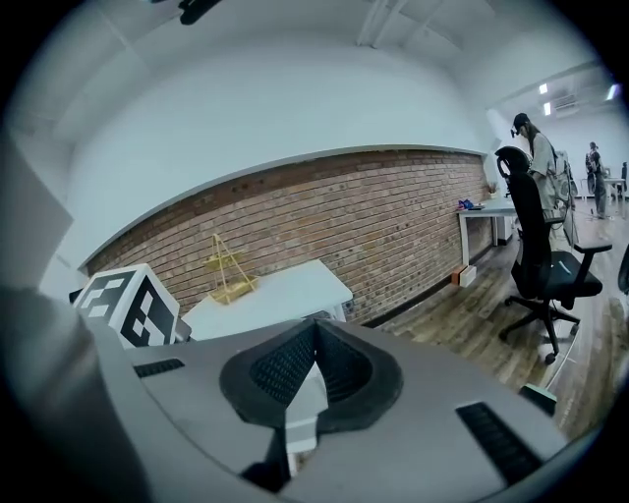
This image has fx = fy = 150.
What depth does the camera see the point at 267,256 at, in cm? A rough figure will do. ~99 centimeters
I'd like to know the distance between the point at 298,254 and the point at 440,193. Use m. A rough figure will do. ~1.53 meters
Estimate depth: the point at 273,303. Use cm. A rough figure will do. ~54 centimeters
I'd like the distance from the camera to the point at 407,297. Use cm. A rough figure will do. ~123 centimeters
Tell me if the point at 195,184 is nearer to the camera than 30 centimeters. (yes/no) No
